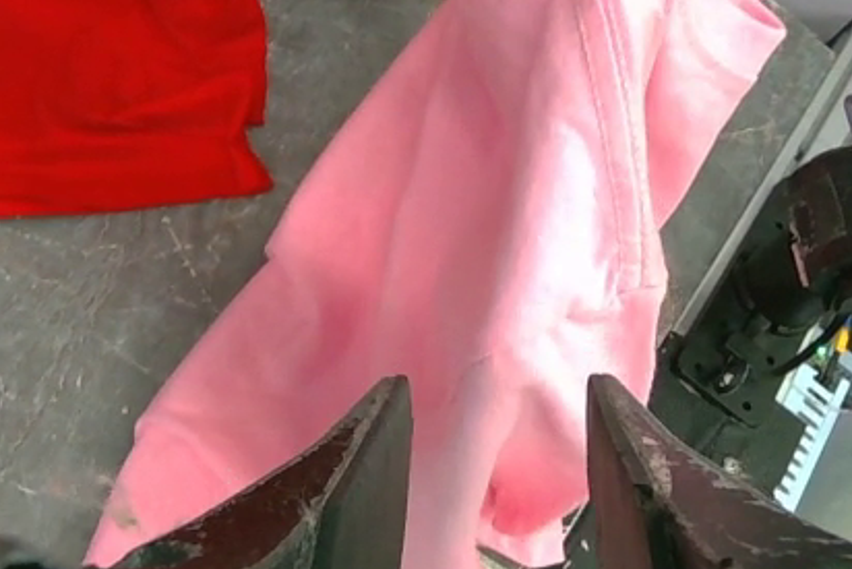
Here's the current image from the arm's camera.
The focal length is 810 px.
tool tip to the pink fabric @ (534, 160) along axis	3in
